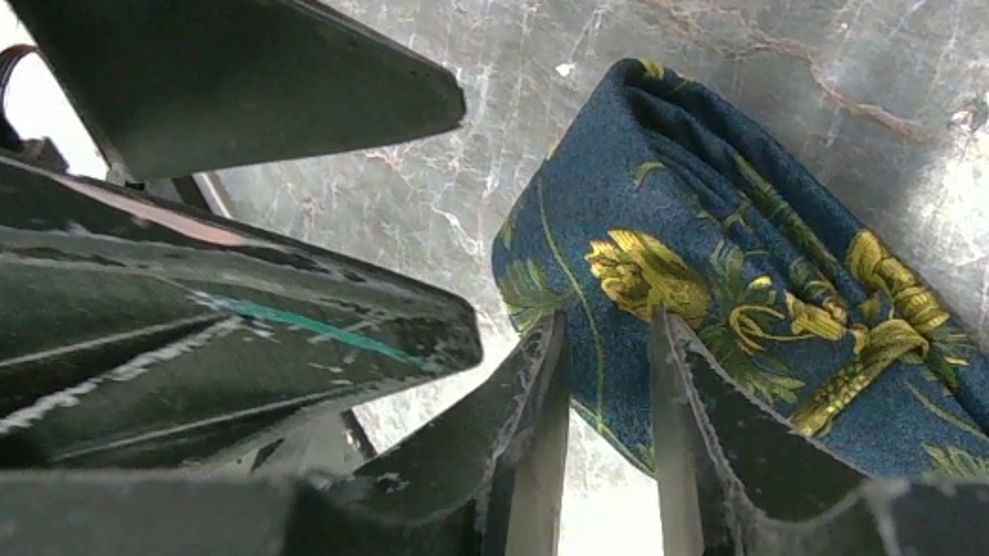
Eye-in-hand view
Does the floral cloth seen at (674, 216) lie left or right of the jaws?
right
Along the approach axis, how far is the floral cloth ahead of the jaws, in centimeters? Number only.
1.0
